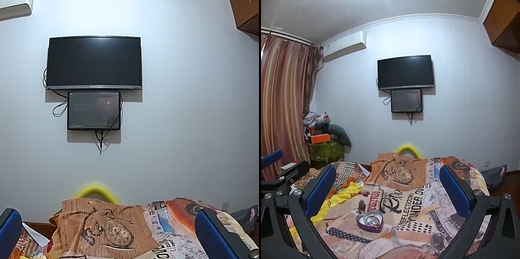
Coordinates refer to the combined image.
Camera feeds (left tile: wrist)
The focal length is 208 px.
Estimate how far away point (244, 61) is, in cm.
158.2
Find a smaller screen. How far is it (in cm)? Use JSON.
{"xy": [94, 110], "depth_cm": 150.7}
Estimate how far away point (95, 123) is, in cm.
151.7
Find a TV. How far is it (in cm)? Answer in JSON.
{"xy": [94, 64], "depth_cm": 147.5}
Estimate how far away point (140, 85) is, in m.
1.510
